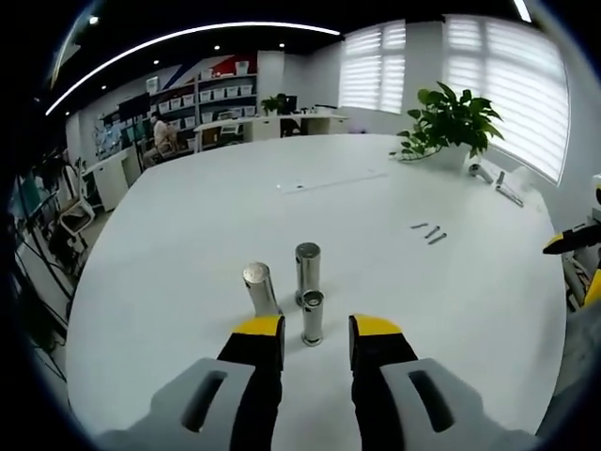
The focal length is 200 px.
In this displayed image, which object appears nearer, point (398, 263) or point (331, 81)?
point (398, 263)

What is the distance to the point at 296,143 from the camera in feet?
2.561

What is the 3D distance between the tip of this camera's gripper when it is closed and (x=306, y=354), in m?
0.052

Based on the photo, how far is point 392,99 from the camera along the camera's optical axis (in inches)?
94.74

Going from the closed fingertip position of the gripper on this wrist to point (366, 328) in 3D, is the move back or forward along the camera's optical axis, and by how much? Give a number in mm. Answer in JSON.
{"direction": "back", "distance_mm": 29}

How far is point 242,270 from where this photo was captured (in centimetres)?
21.5

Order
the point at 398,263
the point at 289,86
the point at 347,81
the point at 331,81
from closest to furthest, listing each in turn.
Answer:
1. the point at 398,263
2. the point at 347,81
3. the point at 331,81
4. the point at 289,86

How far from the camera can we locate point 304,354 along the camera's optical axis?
0.141 metres

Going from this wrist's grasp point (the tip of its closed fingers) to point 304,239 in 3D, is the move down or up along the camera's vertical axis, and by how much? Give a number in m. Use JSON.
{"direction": "up", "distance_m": 0.046}

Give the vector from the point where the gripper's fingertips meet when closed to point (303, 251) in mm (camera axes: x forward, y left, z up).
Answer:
(35, 11, 42)

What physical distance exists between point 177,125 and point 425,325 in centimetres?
509.6

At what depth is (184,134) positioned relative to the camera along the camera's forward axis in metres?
3.475

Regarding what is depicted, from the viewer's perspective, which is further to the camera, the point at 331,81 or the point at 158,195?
the point at 331,81

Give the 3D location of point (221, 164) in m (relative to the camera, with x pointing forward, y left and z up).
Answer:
(0.546, 0.285, 0.201)

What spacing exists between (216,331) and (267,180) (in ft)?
1.123

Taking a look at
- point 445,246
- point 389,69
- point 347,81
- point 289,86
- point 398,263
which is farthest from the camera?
point 289,86

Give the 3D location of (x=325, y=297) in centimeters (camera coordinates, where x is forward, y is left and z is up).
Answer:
(19.0, -1.2, -6.7)

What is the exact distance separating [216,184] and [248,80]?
15.799 feet

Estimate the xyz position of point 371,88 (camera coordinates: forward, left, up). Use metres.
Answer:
(2.663, -0.985, 2.394)

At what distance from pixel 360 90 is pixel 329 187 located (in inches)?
140.44

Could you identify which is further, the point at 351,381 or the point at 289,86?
the point at 289,86

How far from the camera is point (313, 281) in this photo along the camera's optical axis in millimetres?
164

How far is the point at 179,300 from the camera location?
17.1 cm

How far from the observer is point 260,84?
12.263ft

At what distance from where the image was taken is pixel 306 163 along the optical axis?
53.3 centimetres

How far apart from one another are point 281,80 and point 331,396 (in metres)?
5.509

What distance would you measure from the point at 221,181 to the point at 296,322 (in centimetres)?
38.8
